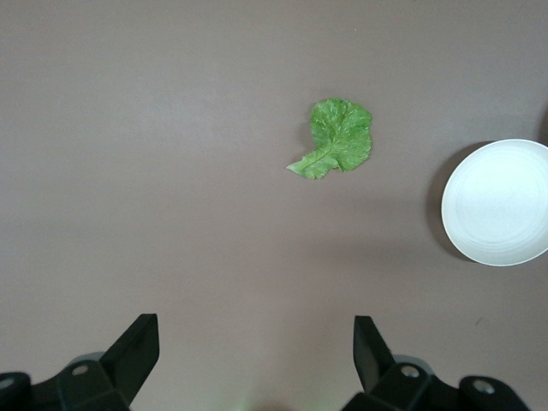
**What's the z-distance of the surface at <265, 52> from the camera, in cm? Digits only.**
58.2

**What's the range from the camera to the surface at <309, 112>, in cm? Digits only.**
59.6

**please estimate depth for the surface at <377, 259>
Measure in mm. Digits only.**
634

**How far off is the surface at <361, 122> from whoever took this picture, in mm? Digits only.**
582

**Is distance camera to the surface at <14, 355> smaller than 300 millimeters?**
No.

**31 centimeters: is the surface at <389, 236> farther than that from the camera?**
Yes.

